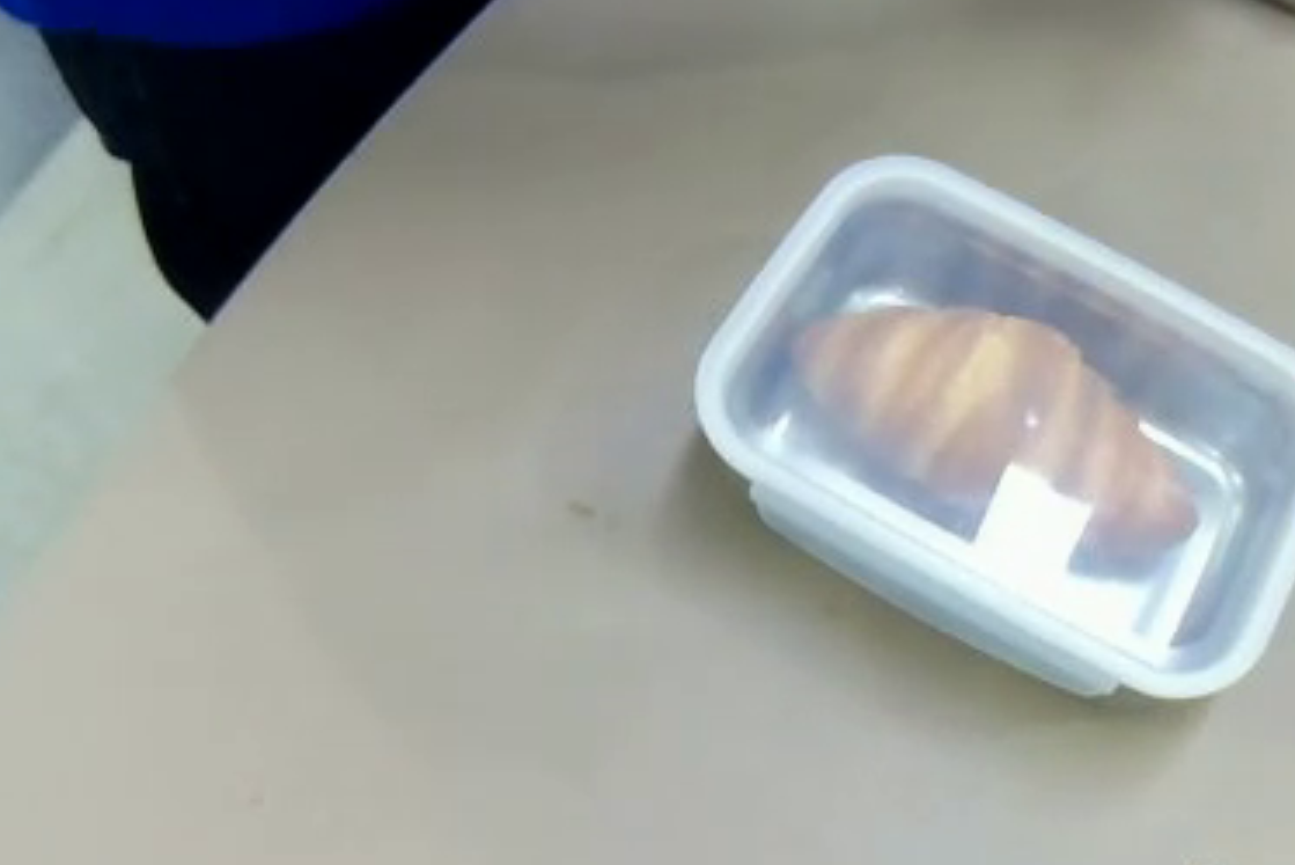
depth reading for the golden croissant-shaped bread at <953, 394>: 406 millimeters.
gripper opening for the golden croissant-shaped bread at <953, 394>: 65 millimeters.
longest extent of the golden croissant-shaped bread at <953, 394>: 134 millimeters.
